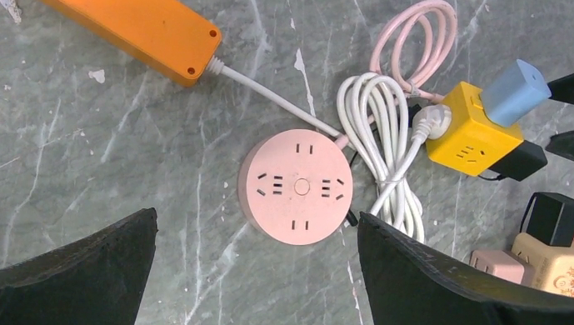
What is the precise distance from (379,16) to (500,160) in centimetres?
19.1

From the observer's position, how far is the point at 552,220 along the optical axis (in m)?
0.376

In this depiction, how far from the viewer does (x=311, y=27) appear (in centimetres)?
35.6

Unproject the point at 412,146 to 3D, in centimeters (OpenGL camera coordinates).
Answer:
(11.5, 1.5, -33.6)

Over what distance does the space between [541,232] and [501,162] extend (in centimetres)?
9.6

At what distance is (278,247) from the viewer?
33.2 centimetres

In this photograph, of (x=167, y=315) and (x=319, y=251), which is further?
(x=319, y=251)

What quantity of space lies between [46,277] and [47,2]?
26.9 cm

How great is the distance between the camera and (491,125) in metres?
0.328

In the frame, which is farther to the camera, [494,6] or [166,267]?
[494,6]

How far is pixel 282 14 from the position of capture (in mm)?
345

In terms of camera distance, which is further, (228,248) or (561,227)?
(561,227)

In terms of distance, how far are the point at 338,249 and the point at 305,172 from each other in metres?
0.094

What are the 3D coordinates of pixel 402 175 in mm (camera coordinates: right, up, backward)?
(105, -12, -333)

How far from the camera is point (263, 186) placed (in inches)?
11.78

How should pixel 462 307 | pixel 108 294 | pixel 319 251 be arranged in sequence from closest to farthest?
pixel 462 307
pixel 108 294
pixel 319 251

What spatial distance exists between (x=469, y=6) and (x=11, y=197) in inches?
19.74

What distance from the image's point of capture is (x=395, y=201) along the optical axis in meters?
0.343

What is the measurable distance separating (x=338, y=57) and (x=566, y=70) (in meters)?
0.344

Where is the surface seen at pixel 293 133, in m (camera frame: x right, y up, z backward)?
(0.005, 0.024, -0.312)

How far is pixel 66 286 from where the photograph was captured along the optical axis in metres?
0.081

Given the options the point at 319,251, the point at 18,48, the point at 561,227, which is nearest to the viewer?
the point at 18,48

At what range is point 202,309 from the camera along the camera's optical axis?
11.92 inches
